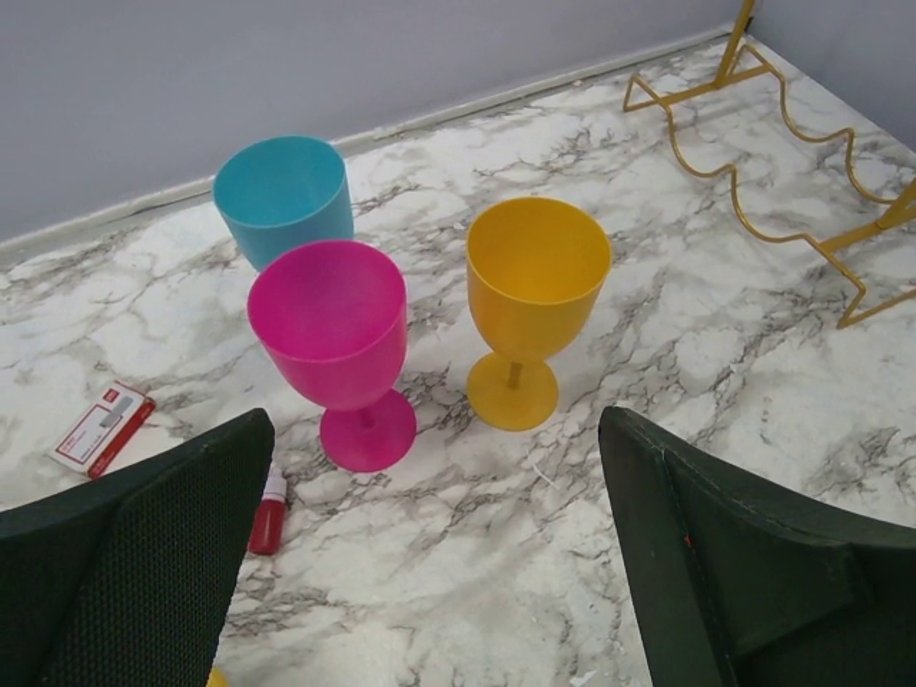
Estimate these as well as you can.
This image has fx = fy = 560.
1. From which side should air be blown at the small red bottle at pixel (268,537) to move it away from the photo's middle, right or left?
[1] right
[2] left
[1]
2. Someone sharing the camera's viewpoint is told to glance toward the small red bottle at pixel (268,537). With 12 o'clock straight ahead, should they glance nearer 3 o'clock or 9 o'clock?
[1] 3 o'clock
[2] 9 o'clock
[2]
